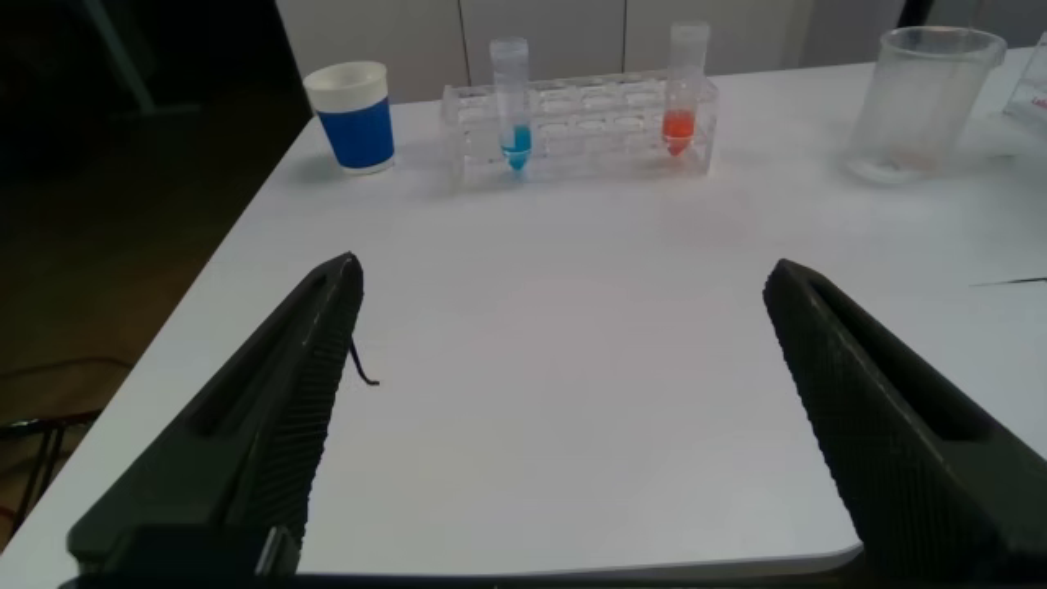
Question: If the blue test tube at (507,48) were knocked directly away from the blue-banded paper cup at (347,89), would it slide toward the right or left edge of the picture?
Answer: right

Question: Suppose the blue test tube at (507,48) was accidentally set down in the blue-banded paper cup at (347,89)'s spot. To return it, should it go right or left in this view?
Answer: right

